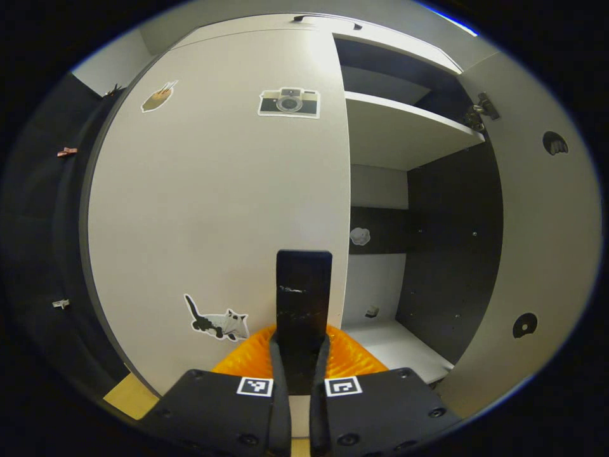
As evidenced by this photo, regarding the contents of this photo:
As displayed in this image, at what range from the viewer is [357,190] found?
1.416 feet

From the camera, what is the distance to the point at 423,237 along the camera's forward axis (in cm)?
37.8

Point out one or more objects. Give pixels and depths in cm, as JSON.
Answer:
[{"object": "dark side panel", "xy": [451, 254], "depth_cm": 28.8}]

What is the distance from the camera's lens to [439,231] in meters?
0.326

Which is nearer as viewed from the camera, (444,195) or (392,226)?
(444,195)

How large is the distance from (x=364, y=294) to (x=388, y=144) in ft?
1.209

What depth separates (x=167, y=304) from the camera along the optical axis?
0.426ft

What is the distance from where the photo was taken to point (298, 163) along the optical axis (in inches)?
5.59

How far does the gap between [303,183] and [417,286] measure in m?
0.395

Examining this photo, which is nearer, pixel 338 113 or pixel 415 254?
pixel 338 113

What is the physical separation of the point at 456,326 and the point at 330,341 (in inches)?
11.75

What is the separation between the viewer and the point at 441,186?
31.2cm

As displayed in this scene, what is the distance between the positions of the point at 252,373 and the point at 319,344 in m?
0.048

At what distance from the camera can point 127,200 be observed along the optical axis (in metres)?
0.124

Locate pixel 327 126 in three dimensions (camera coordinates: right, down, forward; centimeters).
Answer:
(1.9, -9.4, 14.5)

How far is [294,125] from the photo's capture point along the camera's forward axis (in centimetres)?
14.2

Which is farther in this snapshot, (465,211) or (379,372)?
(465,211)

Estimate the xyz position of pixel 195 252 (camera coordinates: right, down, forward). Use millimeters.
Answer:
(-80, 20, 133)
